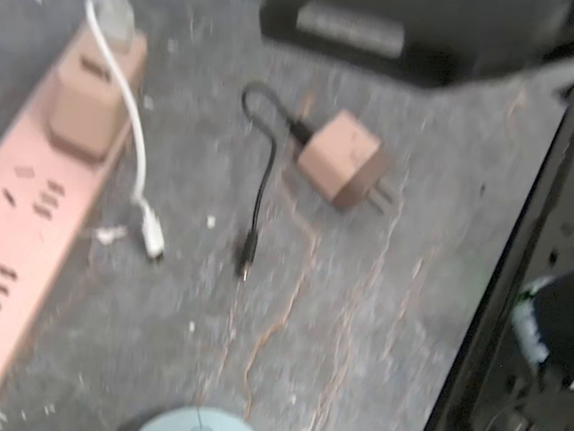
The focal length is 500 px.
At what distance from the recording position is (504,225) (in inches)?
15.17

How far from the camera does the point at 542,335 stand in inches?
12.43

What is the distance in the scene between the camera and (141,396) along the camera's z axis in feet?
0.70

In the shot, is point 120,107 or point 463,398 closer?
point 120,107

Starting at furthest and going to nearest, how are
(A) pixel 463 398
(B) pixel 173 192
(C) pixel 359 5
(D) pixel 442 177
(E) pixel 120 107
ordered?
(D) pixel 442 177
(A) pixel 463 398
(B) pixel 173 192
(E) pixel 120 107
(C) pixel 359 5

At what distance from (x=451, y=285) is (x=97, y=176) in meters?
0.23

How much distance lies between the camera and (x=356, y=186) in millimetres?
302

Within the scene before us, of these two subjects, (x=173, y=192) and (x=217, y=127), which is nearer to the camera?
(x=173, y=192)

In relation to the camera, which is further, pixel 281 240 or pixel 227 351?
pixel 281 240

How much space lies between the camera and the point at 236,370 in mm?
240

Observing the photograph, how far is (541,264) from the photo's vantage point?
36.8cm

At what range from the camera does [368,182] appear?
0.995 ft

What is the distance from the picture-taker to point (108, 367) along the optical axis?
0.700 ft

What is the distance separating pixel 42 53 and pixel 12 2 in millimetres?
37

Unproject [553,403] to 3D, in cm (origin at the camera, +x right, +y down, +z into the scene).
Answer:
(15.8, 10.6, 30.9)

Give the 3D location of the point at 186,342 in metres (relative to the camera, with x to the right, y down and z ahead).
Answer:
(-0.049, 0.058, 0.235)

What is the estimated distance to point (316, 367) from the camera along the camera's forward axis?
261 millimetres

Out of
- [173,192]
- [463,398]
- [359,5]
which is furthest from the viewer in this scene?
[463,398]

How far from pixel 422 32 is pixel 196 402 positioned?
17.6cm

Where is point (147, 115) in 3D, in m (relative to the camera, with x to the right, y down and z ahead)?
(-0.082, -0.053, 0.284)

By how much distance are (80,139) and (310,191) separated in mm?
149

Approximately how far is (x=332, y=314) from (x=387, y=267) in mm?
54

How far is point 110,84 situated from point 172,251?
3.51 inches
